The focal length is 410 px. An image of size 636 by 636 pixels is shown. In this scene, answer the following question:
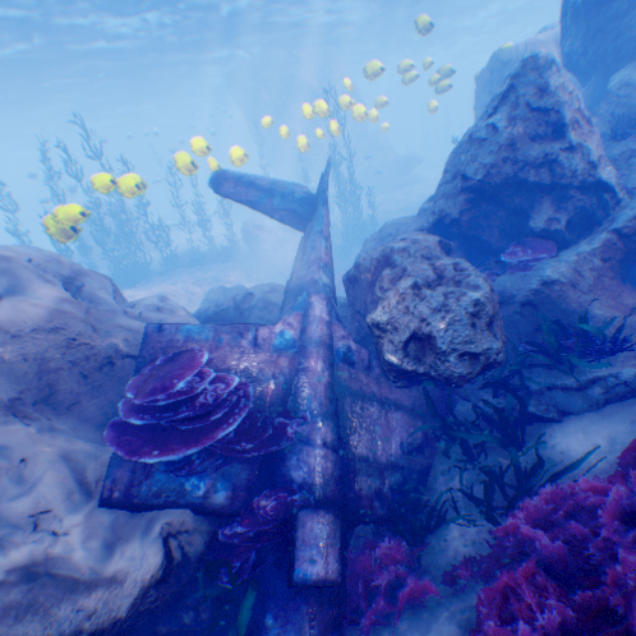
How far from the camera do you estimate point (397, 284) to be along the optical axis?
6.30 m

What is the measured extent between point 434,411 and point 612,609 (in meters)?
3.18

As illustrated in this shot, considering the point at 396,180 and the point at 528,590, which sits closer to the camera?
the point at 528,590

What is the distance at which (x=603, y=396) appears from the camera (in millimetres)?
5557

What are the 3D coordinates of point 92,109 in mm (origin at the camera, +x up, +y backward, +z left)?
(20194, -43547, 21839)

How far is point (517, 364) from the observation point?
6.18 meters

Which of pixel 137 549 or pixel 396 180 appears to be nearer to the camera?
pixel 137 549

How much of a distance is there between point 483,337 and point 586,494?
2.12 m

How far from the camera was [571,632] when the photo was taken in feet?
9.99

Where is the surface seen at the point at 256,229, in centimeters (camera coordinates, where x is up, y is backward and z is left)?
(517, -2511, 358)

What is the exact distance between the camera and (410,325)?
5.41 m

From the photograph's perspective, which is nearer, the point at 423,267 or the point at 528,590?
the point at 528,590

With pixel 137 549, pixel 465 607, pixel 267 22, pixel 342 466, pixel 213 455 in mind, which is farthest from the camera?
pixel 267 22

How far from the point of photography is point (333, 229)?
29052 mm

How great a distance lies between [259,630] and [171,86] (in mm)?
45970

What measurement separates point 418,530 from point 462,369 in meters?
2.19

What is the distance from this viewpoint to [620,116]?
371 inches

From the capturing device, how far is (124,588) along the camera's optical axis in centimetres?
427

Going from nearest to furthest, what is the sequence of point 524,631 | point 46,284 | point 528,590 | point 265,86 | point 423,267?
point 524,631, point 528,590, point 423,267, point 46,284, point 265,86

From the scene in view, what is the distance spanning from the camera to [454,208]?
8709mm

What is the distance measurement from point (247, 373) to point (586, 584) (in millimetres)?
4672

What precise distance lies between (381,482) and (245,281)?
16.3m

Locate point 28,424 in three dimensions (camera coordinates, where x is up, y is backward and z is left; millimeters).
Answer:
(-1343, -5240, 3565)
